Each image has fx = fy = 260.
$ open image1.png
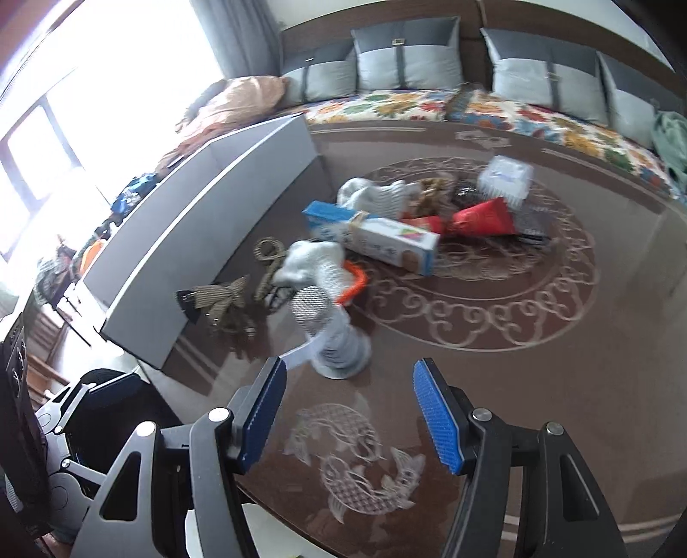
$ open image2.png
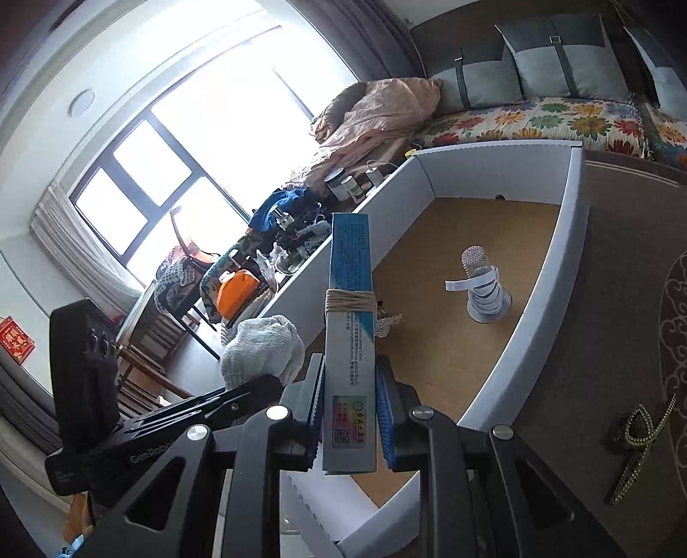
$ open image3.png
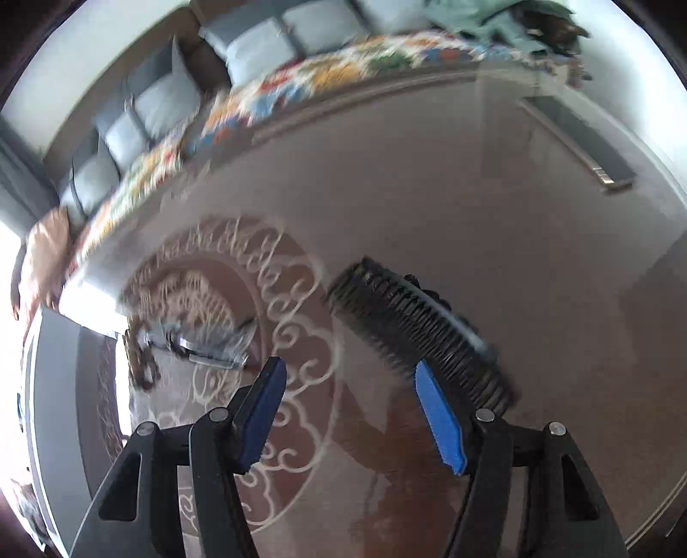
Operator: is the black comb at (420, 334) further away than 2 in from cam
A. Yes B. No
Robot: A. Yes
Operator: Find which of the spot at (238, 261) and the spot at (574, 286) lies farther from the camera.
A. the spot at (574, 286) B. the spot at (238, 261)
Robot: B. the spot at (238, 261)
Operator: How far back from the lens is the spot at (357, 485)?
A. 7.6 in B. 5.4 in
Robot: B. 5.4 in
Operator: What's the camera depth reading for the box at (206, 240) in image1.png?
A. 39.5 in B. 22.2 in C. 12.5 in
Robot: C. 12.5 in
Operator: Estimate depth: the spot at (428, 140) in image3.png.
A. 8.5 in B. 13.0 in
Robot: A. 8.5 in
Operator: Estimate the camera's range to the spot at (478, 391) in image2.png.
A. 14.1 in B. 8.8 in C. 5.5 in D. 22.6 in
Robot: B. 8.8 in
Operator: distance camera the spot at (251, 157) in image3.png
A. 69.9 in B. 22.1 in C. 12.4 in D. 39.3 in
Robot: C. 12.4 in
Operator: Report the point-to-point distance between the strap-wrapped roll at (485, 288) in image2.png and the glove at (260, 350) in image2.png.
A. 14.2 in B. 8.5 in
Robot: B. 8.5 in
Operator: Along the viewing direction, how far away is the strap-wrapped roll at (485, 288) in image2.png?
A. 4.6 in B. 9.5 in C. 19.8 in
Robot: B. 9.5 in
